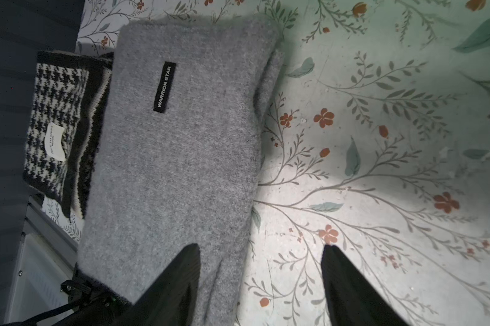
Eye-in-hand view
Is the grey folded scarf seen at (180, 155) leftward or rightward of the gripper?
left

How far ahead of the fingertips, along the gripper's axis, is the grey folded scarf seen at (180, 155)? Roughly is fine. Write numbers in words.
eleven centimetres

